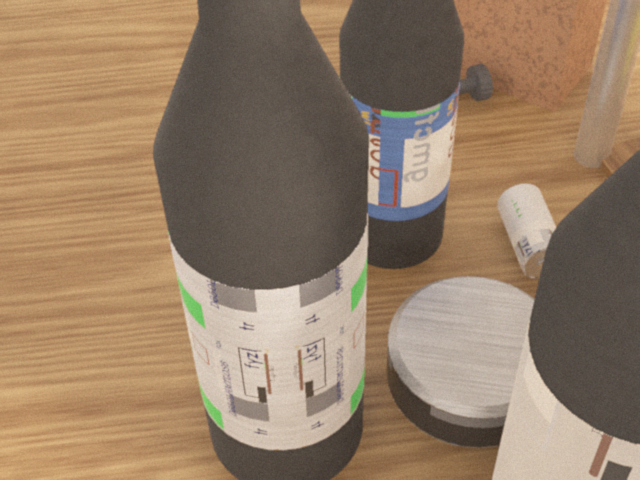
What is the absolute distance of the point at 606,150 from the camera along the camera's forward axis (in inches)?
22.75

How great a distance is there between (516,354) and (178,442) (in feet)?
0.56

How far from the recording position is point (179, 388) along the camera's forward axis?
484 mm

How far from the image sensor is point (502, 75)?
0.63 meters

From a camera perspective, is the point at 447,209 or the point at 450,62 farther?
the point at 447,209

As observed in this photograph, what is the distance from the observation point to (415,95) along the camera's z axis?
44.3 cm

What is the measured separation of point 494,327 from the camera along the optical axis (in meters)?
0.46

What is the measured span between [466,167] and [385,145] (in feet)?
0.45

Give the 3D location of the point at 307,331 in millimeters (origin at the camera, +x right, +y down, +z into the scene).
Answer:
(-5, 34, 355)

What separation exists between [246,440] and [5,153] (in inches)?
11.62

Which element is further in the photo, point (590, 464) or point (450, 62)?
point (450, 62)

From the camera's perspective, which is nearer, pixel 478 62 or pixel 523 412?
pixel 523 412

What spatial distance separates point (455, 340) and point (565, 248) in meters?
0.18

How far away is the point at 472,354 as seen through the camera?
0.45 metres

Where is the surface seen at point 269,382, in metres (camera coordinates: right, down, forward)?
(-0.020, 0.057, 0.376)

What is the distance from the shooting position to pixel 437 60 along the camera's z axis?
0.43 metres

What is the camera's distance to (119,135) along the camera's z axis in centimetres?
61.8
